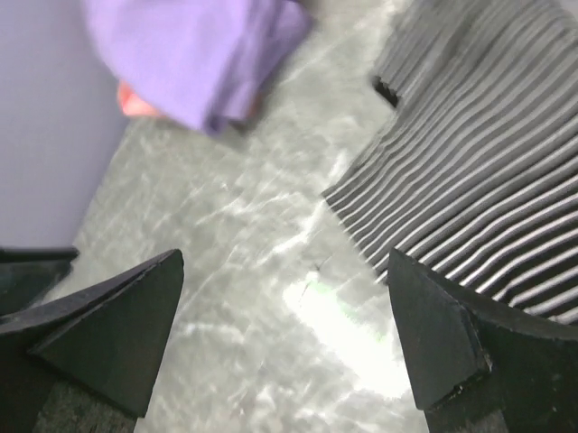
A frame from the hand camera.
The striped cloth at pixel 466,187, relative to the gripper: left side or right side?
right
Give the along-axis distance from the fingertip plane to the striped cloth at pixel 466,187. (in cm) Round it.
12 centimetres
